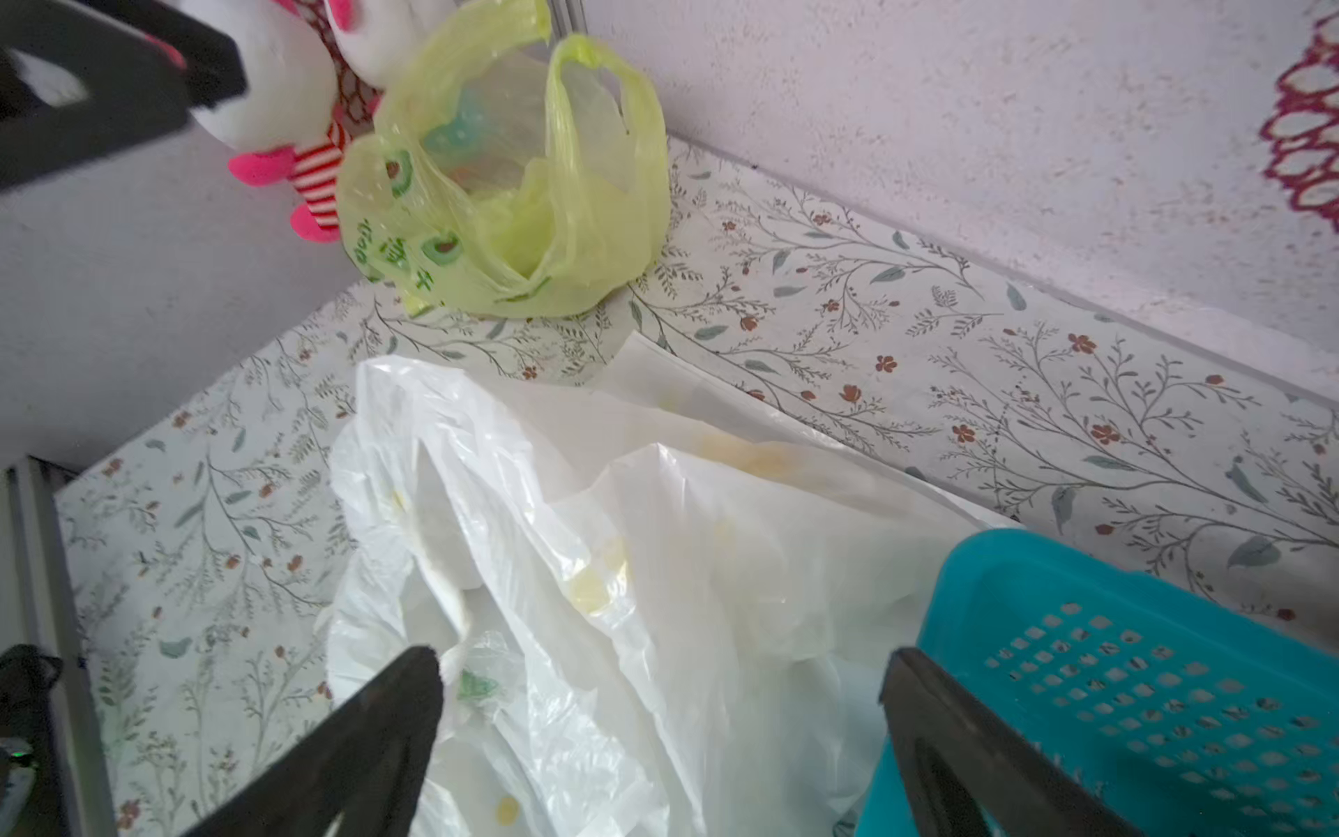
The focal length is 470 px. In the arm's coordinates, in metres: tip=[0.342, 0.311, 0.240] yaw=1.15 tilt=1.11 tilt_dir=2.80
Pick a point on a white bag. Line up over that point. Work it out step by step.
White bag: pixel (644, 713)
Spot straight below the gripper: (728, 749)
Gap right in the image: about -0.025 m
Gap up in the image: about 0.004 m
Image right, in the arm's axes = (cos(yaw), sin(yaw)) = (cos(1.15), sin(1.15)) = (0.408, 0.913)
Image up, in the arm's axes = (-sin(yaw), cos(yaw)) = (-0.913, 0.408)
Move = gap right * image right + gap up * image up = -0.025 * (0.408, 0.913) + 0.004 * (-0.913, 0.408) = (-0.014, -0.021) m
Goal = tip + move = (0.342, 0.311) + (-0.014, -0.021) = (0.328, 0.290) m
Length of the move = sqrt((-0.014)^2 + (-0.021)^2) = 0.025 m
Lined up to begin with (within 0.02 m)? 0.025 >= 0.02, so no
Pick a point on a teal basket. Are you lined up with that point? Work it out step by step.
Teal basket: pixel (1174, 704)
Spot straight below the gripper: (728, 749)
Gap right in the image: about 0.197 m
Gap up in the image: about 0.012 m
Image right, in the arm's axes = (cos(yaw), sin(yaw)) = (cos(1.15), sin(1.15)) = (0.408, 0.913)
Image up, in the arm's axes = (-sin(yaw), cos(yaw)) = (-0.913, 0.408)
Move = gap right * image right + gap up * image up = 0.197 * (0.408, 0.913) + 0.012 * (-0.913, 0.408) = (0.069, 0.185) m
Goal = tip + move = (0.342, 0.311) + (0.069, 0.185) = (0.411, 0.496) m
Length of the move = sqrt(0.069^2 + 0.185^2) = 0.197 m
Lined up (within 0.02 m)? 0.197 >= 0.02, so no
